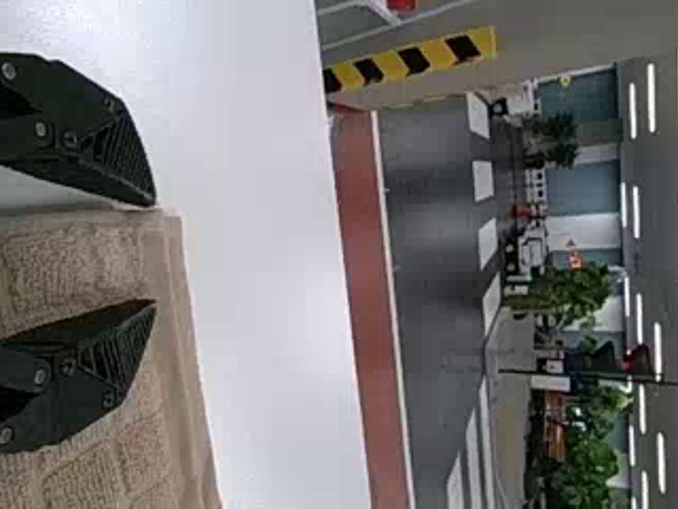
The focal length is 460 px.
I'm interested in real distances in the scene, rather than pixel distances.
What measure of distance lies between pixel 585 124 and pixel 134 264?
1484.3 cm

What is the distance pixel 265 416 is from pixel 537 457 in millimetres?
11251

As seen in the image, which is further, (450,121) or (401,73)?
(450,121)

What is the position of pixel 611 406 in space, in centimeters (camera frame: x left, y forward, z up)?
(-668.1, 1160.6, -373.3)

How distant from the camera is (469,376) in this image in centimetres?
522.8

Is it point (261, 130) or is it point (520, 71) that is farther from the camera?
point (520, 71)

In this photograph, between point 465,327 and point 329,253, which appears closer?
point 329,253

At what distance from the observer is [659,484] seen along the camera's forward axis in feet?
29.639

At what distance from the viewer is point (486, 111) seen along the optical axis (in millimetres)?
7701

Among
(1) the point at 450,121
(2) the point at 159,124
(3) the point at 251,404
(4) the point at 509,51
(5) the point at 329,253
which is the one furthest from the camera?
(1) the point at 450,121

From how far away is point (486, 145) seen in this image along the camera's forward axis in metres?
7.446

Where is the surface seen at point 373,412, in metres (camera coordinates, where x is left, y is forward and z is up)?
(-0.200, 2.704, -0.925)

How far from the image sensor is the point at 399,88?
2143 mm

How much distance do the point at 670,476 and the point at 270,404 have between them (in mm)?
10557

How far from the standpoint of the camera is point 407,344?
10.921 feet

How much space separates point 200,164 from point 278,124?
0.087m

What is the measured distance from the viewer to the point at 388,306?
300.0 cm

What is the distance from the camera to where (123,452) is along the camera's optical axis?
0.208 m

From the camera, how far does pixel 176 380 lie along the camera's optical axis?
0.227m

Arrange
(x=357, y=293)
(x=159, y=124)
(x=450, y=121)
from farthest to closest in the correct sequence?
(x=450, y=121), (x=357, y=293), (x=159, y=124)

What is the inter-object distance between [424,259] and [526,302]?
5141 millimetres

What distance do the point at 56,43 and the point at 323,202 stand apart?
0.221m

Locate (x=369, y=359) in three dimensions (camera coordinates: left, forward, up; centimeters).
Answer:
(-17.3, 267.5, -60.7)
